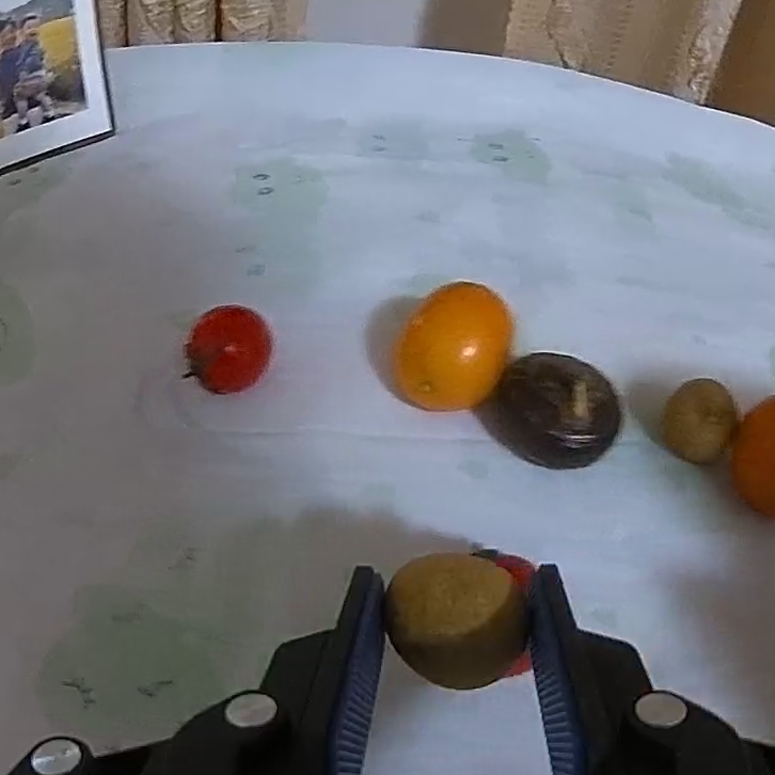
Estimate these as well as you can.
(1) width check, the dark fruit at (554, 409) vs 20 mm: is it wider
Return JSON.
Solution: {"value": true}
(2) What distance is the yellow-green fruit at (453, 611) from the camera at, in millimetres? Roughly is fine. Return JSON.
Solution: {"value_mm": 112}
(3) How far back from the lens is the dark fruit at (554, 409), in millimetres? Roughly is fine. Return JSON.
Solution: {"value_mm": 193}
